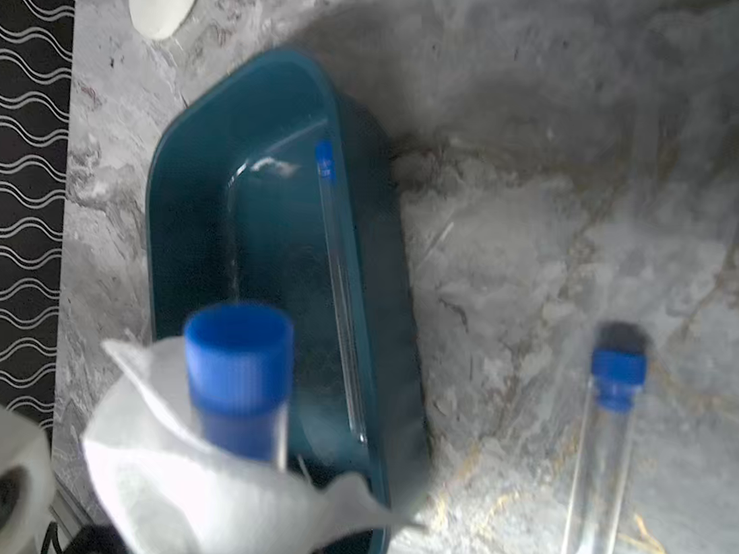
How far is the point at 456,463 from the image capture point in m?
0.235

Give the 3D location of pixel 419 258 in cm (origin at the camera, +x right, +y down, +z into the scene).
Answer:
(2.2, -0.9, 24.7)

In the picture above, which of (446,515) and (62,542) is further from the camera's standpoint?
(62,542)

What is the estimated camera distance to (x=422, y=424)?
23.3 cm

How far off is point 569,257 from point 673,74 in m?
0.068

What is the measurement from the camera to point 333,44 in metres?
0.278

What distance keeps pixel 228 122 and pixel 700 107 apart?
0.215m

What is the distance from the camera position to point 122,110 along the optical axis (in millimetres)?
429

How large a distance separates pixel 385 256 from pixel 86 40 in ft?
1.672

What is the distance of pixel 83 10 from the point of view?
19.37 inches

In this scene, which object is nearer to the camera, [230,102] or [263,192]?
[230,102]

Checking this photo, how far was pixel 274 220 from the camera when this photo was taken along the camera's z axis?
0.297 m

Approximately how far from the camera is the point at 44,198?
557 millimetres

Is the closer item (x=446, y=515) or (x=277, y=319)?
(x=277, y=319)

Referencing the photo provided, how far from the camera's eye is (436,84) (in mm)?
243

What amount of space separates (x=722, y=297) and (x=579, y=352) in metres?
0.045

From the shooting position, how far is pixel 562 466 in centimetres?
21.2

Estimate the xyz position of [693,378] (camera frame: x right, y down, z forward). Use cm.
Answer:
(10.7, 3.3, 19.2)

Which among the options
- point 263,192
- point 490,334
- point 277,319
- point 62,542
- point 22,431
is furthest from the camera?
point 62,542

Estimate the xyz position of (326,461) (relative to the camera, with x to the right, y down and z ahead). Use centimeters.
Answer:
(-2.8, 10.3, 27.4)

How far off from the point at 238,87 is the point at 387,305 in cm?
13.7

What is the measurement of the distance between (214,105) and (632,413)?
0.778ft

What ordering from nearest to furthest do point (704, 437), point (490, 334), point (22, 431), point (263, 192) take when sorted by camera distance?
1. point (22, 431)
2. point (704, 437)
3. point (490, 334)
4. point (263, 192)
